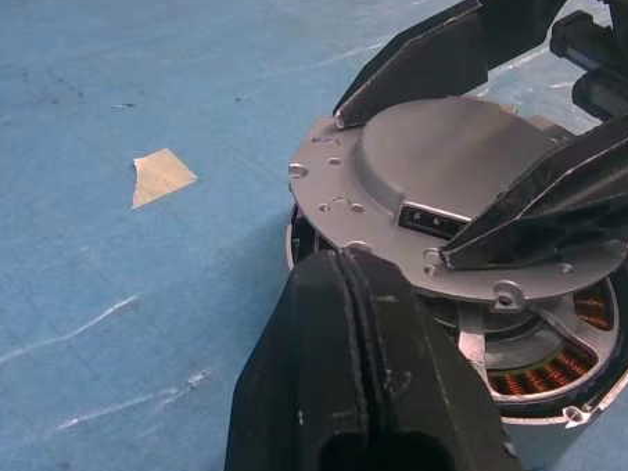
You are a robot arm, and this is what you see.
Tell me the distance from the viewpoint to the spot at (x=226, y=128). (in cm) 23.9
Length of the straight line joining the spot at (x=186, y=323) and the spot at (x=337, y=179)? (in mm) 63
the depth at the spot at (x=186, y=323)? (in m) 0.161
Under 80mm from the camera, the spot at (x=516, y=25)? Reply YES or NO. NO
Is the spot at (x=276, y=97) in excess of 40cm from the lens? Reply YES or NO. NO
